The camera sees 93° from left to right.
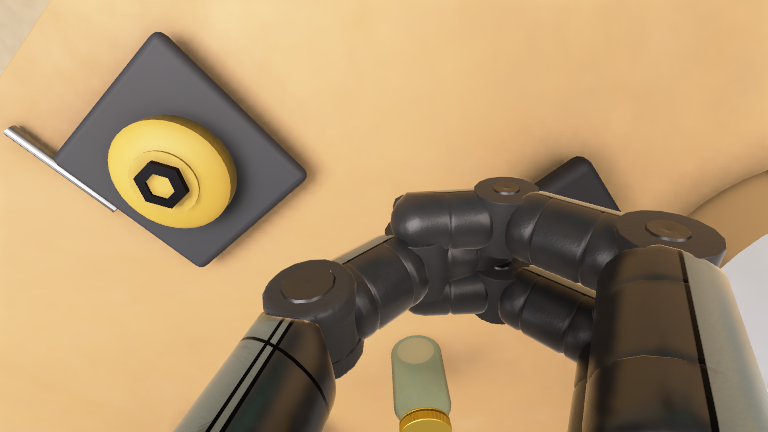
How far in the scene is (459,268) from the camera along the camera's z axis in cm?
9.8

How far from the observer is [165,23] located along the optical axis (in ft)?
0.836

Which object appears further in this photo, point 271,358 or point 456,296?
point 456,296

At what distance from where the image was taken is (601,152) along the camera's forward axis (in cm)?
30.8

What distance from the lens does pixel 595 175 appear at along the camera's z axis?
28.3 cm

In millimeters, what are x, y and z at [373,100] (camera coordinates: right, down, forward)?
(-8, -89, 283)

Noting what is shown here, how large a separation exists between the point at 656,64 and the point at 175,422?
0.633 meters

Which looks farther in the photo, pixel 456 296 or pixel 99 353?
pixel 99 353

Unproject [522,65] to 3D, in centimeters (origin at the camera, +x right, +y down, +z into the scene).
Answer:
(10.3, -11.2, 27.3)

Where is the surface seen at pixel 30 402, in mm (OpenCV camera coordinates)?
(-426, 225, 444)

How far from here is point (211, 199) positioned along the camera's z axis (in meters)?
0.274

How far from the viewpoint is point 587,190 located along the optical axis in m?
0.288

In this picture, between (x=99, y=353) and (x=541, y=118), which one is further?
(x=99, y=353)

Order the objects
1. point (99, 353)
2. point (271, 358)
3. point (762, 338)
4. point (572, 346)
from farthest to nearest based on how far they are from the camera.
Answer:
point (99, 353)
point (762, 338)
point (572, 346)
point (271, 358)

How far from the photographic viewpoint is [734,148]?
0.309 metres

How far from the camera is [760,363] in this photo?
0.256 metres

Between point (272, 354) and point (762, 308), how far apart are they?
35.2 centimetres

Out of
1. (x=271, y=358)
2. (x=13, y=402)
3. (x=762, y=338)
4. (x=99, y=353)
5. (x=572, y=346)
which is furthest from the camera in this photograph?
(x=13, y=402)

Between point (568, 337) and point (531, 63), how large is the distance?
0.798 feet

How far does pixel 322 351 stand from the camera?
0.069m

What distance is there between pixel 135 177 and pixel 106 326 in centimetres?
23.0

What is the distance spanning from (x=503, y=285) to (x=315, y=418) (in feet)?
0.192

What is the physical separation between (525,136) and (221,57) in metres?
0.240
